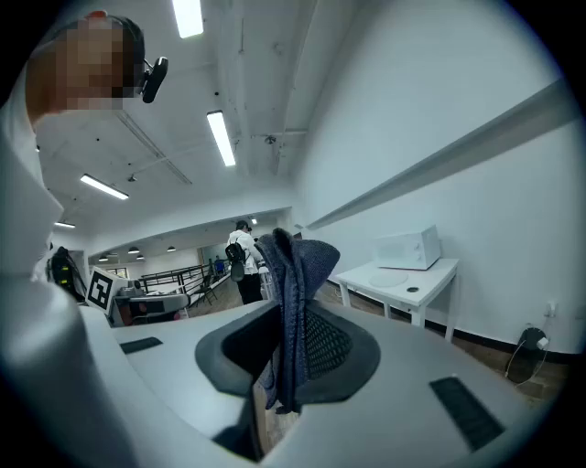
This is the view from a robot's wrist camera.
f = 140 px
Which is farther from the spot the photo was taken from, the spot at pixel (365, 113) or the plate located at (401, 280)? spot at pixel (365, 113)
Measure how much further back the spot at pixel (190, 181) is relative to the spot at pixel (276, 139). Measure in feet. Number only. 2.3
What distance separates the spot at pixel (405, 229) from the camera, in feet? Number only. 3.8
Tell me the distance between the camera and the spot at pixel (285, 260). Measure in feet. Number only. 0.3
Estimate, in the real 3D scene, the distance from the plate located at (401, 280) to the spot at pixel (276, 139). Measure in feet. Number only. 9.7
Say whether the spot at pixel (361, 213) sits closer to the lens than the spot at pixel (179, 173) does. yes
Calculate the distance from the spot at pixel (285, 260) to the spot at pixel (179, 173). Measure in feet. Number only. 13.1
